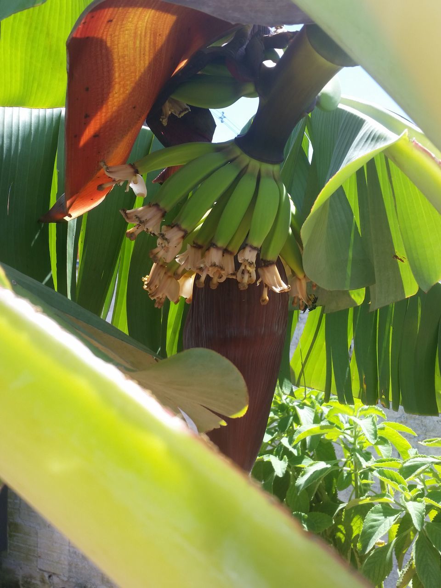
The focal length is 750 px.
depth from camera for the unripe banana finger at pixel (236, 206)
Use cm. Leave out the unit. 83.7
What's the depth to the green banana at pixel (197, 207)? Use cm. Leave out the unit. 83.9
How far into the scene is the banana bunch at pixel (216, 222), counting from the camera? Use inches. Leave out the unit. 34.2
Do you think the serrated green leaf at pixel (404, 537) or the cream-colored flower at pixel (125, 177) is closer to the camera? cream-colored flower
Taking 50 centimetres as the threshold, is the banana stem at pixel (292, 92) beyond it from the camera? Yes.
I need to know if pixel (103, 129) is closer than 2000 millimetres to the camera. Yes.
